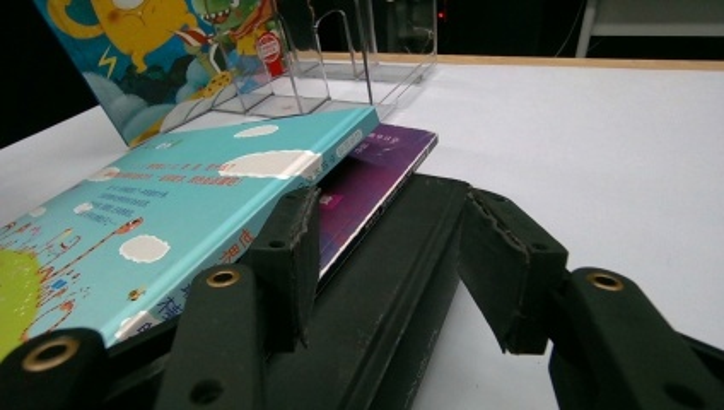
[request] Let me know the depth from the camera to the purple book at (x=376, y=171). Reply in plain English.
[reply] The scene depth at the purple book at (x=376, y=171) is 19.1 cm.
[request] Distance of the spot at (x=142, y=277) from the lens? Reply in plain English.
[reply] In this image, the depth of the spot at (x=142, y=277) is roughly 10.5 cm.
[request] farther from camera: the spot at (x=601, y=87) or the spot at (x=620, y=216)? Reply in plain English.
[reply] Out of the spot at (x=601, y=87) and the spot at (x=620, y=216), the one further from the camera is the spot at (x=601, y=87).
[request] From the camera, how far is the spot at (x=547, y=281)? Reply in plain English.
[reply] Looking through the camera, the spot at (x=547, y=281) is about 7.3 cm away.
